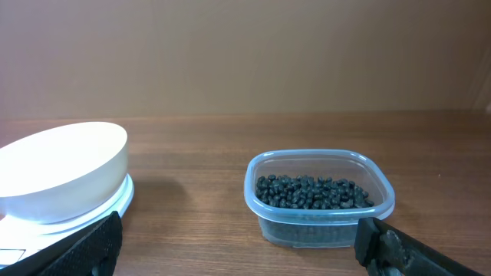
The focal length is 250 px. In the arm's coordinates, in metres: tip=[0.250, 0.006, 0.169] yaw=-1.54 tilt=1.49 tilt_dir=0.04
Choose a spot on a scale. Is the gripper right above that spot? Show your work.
Scale: at (26, 236)
Going straight down, the gripper lands: below the picture
Error right in the picture ≈ -0.267 m
Error up in the picture ≈ 0.130 m
Picture right, in the arm's axes = (cos(yaw), sin(yaw)) = (cos(-1.54), sin(-1.54)) = (0.031, -1.000)
Picture up, in the arm's axes = (-sin(yaw), cos(yaw)) = (1.000, 0.031)
Move = error right * picture right + error up * picture up = -0.267 * (0.031, -1.000) + 0.130 * (1.000, 0.031) = (0.122, 0.271) m
New position = tip + move = (0.250, 0.006) + (0.122, 0.271) = (0.372, 0.277) m
Length of the move = sqrt(0.122^2 + 0.271^2) = 0.297 m
Lined up (within 0.02 m)? 0.297 >= 0.02, so no
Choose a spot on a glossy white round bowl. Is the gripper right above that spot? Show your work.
Glossy white round bowl: at (64, 165)
Going straight down, the gripper lands: below the picture
Error right in the picture ≈ -0.279 m
Error up in the picture ≈ 0.236 m
Picture right, in the arm's axes = (cos(yaw), sin(yaw)) = (cos(-1.54), sin(-1.54)) = (0.031, -1.000)
Picture up, in the arm's axes = (-sin(yaw), cos(yaw)) = (1.000, 0.031)
Move = error right * picture right + error up * picture up = -0.279 * (0.031, -1.000) + 0.236 * (1.000, 0.031) = (0.227, 0.286) m
New position = tip + move = (0.250, 0.006) + (0.227, 0.286) = (0.477, 0.292) m
Length of the move = sqrt(0.227^2 + 0.286^2) = 0.365 m
Lined up (within 0.02 m)? 0.365 >= 0.02, so no
